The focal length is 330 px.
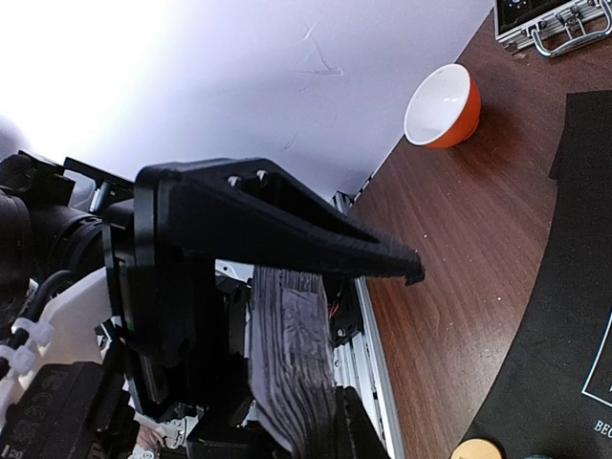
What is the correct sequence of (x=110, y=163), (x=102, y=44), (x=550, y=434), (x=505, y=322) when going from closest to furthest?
(x=550, y=434) < (x=505, y=322) < (x=102, y=44) < (x=110, y=163)

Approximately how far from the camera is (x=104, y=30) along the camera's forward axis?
410 millimetres

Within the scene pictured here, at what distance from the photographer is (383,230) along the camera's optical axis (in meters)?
0.475

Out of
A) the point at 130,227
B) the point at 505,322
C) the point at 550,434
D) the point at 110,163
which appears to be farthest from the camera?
the point at 110,163

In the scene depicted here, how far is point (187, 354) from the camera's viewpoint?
110 millimetres

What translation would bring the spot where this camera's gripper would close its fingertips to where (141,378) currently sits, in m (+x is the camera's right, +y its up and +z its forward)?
(-0.068, -0.004, 0.014)

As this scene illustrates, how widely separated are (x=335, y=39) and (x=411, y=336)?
1.489 ft

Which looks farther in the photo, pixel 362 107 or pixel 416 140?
pixel 362 107

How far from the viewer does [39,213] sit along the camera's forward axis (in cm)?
13.3

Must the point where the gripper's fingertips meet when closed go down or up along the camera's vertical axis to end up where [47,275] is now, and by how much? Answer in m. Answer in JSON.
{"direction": "up", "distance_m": 0.032}

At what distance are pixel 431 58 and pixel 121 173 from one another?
2.127ft

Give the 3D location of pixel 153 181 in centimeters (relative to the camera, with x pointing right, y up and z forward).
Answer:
(-4.2, 1.2, 7.9)

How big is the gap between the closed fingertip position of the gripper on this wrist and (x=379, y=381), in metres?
0.310

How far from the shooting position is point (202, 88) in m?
0.510

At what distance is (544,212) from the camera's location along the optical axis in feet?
0.788

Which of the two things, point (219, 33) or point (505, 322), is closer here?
point (505, 322)

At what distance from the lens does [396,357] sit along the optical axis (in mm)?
354

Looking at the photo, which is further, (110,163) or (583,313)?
(110,163)

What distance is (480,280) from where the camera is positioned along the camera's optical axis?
28.7 centimetres

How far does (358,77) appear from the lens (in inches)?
20.19

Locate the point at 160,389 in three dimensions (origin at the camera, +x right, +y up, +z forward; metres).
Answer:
(-0.062, -0.067, 0.112)

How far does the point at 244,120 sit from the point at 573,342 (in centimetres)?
56.8

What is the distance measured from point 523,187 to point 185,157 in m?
0.569

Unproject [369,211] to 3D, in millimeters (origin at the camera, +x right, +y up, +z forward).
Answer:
(97, 25, 529)

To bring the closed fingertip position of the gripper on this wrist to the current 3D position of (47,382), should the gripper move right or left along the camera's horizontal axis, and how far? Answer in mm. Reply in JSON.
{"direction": "left", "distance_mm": 64}

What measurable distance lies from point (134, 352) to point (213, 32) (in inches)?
20.06

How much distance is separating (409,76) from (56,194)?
53.7 centimetres
